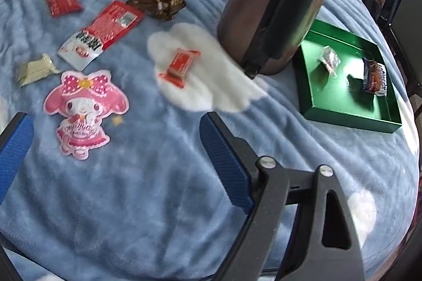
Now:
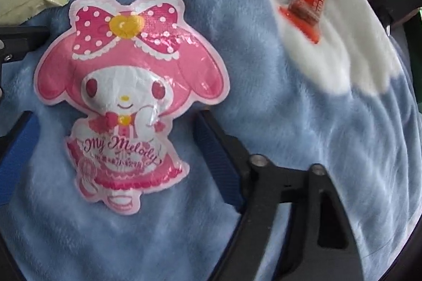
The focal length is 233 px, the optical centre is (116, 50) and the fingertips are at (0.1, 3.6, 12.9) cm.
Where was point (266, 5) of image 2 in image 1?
[151, 73]
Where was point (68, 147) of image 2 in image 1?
[57, 132]
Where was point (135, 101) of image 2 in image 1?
[86, 110]
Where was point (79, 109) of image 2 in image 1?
[64, 115]
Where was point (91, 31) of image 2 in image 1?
[70, 85]
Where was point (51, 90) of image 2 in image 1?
[52, 108]
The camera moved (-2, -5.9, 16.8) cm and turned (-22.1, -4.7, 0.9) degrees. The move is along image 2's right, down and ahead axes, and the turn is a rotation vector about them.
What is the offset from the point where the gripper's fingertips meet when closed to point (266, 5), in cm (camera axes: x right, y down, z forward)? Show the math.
In image 1: (151, 73)
Lens distortion: too large to triangulate
Depth by eye ≈ 11.8 cm
Right of the camera ≈ 9.1 cm
Down from the camera ≈ -2.7 cm
Offset = (right, down, depth) − fingertips = (9.1, -2.7, 11.8) − (0.1, 3.6, 12.9) = (9.0, -6.3, -1.1) cm
Would the fingertips close on that exact spot? no
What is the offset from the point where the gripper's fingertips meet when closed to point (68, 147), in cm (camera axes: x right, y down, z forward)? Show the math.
In image 1: (57, 132)
Lens distortion: large, but it mostly cancels out here
Corrected for the turn = (57, 132) rotated by (22.1, 4.7, -0.9) degrees = (80, 39)
Disparity in y = 39 − 147 = -108 px
Pixels from centre = 39 − 50 = -11 px
Depth = (focal length × move down − pixels from centre × move ahead) / disparity = (233 × (-5.9) − (-11) × 16.8) / (-108) = (-1374.7 − (-184.8)) / (-108) = -1189.9 / (-108) = 11.0 cm
Right of the camera ≈ -2.4 cm
Down from the camera ≈ 4.9 cm
Offset = (right, down, depth) − fingertips = (-2.4, 4.9, 11.0) − (0.1, 3.6, 12.9) = (-2.5, 1.3, -1.9) cm
Would the fingertips close on that exact spot? maybe
